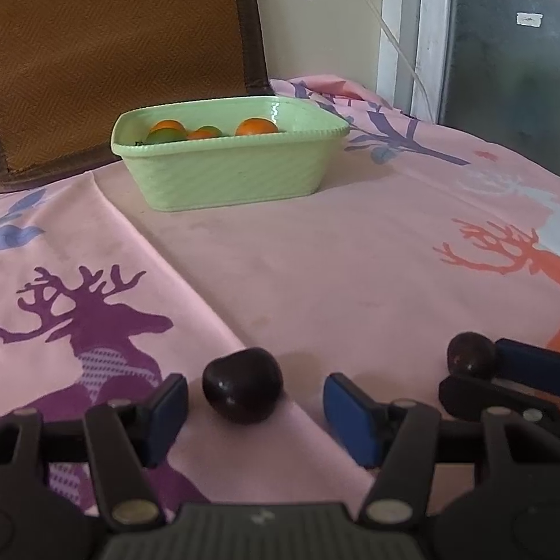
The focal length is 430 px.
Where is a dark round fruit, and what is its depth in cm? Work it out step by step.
Location: (243, 385)
Endpoints: (207, 399), (281, 377)
Size in pixels = √((281 − 207)² + (399 − 377)²) = 77 px
True size ≈ 2.7 cm
Distance = focal length × true size ÷ size in pixels = 430 × 2.7 ÷ 77 = 15.1 cm
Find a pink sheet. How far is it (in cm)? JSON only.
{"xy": [57, 299], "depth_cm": 21.2}
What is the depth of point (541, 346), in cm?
18.7
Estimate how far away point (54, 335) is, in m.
0.188
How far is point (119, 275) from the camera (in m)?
0.229
